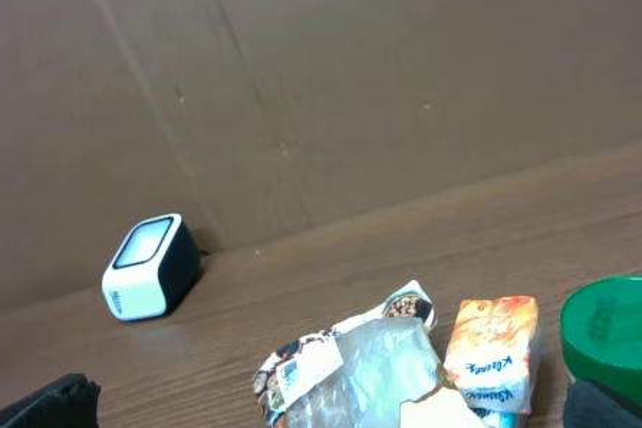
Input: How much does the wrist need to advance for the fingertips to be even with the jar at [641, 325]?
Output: 3.9 inches.
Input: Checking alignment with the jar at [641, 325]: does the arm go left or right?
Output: Pretty sure it's right.
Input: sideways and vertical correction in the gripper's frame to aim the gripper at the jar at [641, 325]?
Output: Shift 5.2 inches to the right and 2.1 inches down.
